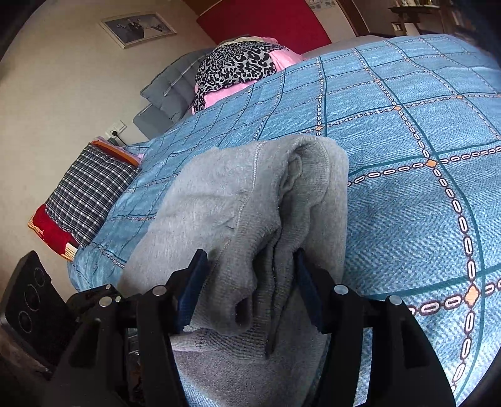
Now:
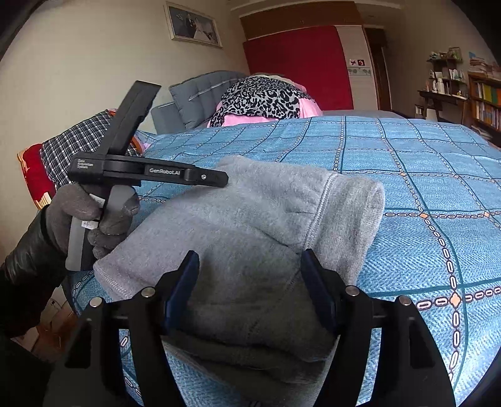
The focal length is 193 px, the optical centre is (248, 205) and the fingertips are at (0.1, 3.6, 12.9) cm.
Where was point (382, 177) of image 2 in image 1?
[374, 119]
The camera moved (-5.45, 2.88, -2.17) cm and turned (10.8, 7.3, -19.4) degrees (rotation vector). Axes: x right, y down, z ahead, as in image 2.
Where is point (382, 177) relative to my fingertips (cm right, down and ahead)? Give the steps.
In image 1: (374, 119)
Lens distortion: large, but it mostly cancels out here
With the camera's turn undone = (374, 119) rotated by (-10.8, -7.3, 19.4) degrees = (350, 200)
Parallax in x = 350 - 382 = -32 px
Pixels from centre = 350 - 248 = 102 px
Depth = (focal length × move right - pixels from centre × move ahead) / parallax = (193 × (-5.45) - 102 × (-2.17)) / (-32) = (-1051.85 - (-221.34)) / (-32) = -830.51 / (-32) = 26.0 cm
Right of the camera ≈ 22.2 cm
Down from the camera ≈ -4.5 cm
Offset = (right, down, depth) - fingertips = (22.2, -4.5, 26.0) - (0.1, 3.6, 12.9) = (22.1, -8.1, 13.1) cm
Is that point where the fingertips would close? no
